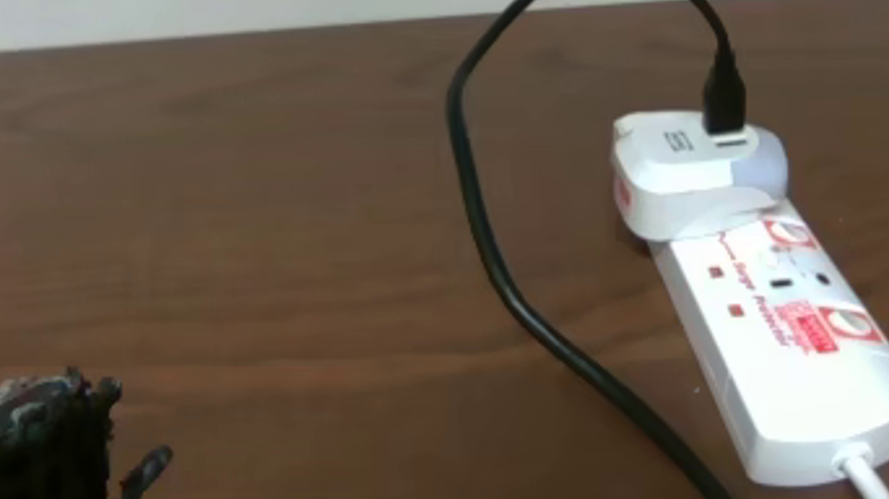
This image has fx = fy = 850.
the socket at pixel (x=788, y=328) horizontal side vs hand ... right
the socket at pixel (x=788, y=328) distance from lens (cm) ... 30.5
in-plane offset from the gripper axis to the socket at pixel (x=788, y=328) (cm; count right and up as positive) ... 10.0, -11.7
